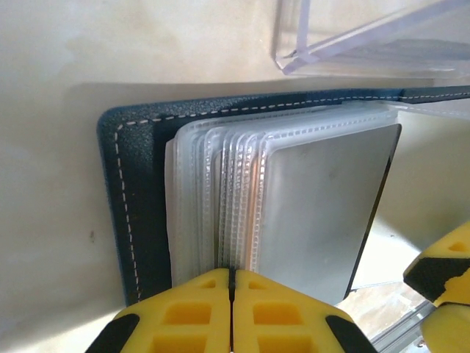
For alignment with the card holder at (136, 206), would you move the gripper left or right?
left
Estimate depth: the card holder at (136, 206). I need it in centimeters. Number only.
7.6
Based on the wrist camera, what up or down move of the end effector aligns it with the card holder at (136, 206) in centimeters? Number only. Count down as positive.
-3.2
